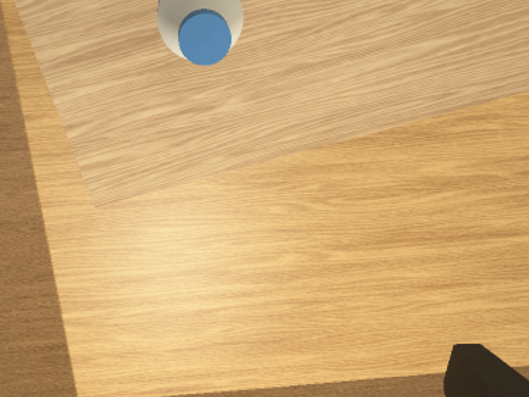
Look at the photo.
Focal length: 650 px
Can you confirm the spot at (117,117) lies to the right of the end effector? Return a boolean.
False
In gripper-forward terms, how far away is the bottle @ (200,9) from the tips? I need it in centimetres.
26.6 cm
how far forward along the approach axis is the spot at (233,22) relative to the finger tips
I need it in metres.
0.287 m
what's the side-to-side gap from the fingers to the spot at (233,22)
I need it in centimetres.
Right by 2.5 cm
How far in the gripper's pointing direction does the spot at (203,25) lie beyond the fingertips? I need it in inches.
10.0 in
